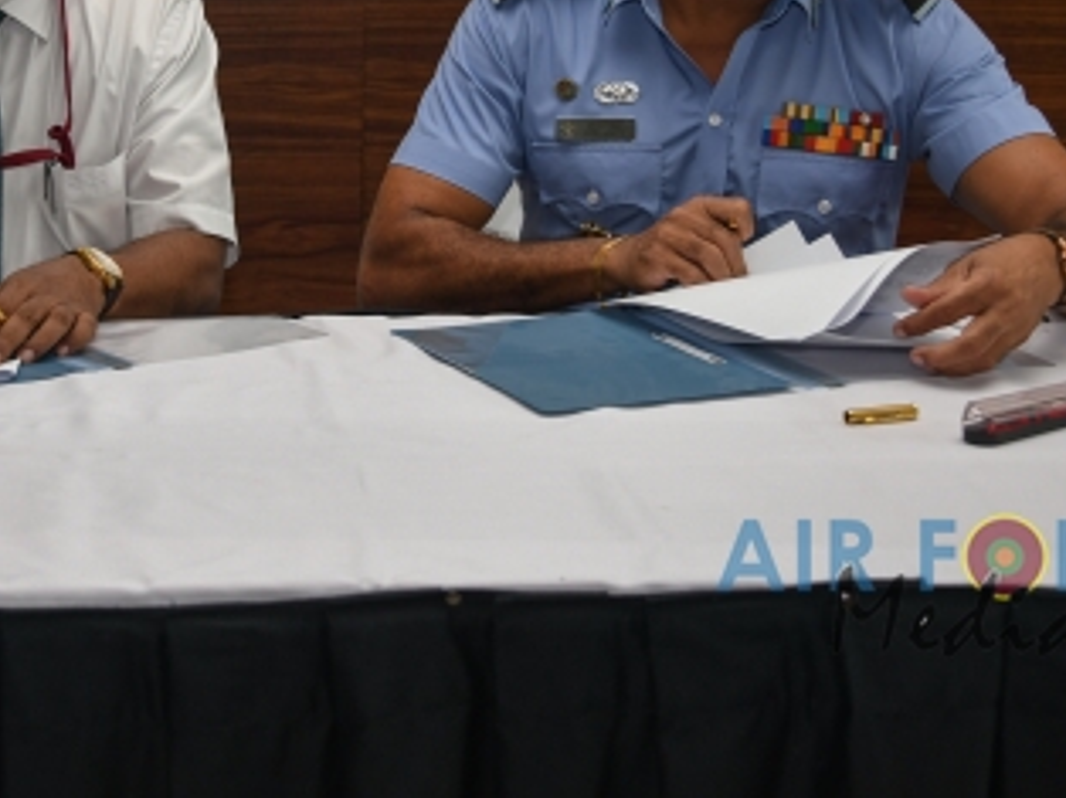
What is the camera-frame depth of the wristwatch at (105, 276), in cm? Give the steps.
Opposite edges: (78, 247), (110, 312)
Physical size across the line of sight: about 6.2 cm
Apparent size = sqrt((110 - 78)^2 + (312 - 247)^2) = 72 px
Focal length: about 3170 px
Depth = focal length * physical size / apparent size = 3170 * 6.2 / 72 = 273.0 cm
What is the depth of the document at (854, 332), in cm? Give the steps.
Opposite edges: (637, 302), (981, 245)
Physical size across the line of sight: about 29.7 cm
Apparent size = sqrt((981 - 637)^2 + (302 - 245)^2) = 349 px
Depth = focal length * physical size / apparent size = 3170 * 29.7 / 349 = 269.8 cm
